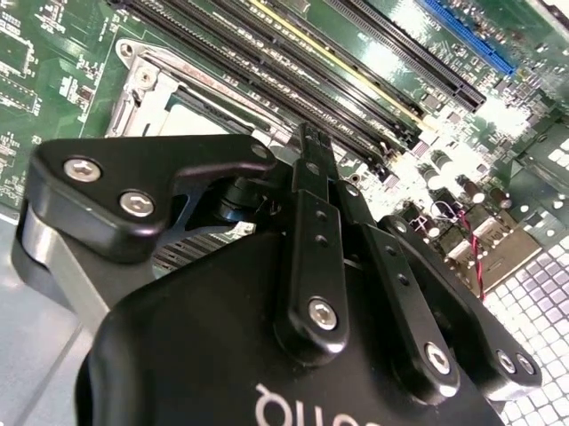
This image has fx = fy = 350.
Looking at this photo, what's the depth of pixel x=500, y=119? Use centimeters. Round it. 17 centimeters
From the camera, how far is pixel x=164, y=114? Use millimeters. 168 millimeters
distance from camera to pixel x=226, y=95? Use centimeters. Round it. 17 centimeters
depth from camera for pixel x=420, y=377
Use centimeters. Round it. 7 centimeters
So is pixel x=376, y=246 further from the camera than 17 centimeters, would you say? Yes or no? No
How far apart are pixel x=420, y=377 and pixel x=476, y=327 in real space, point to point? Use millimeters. 37 millimeters
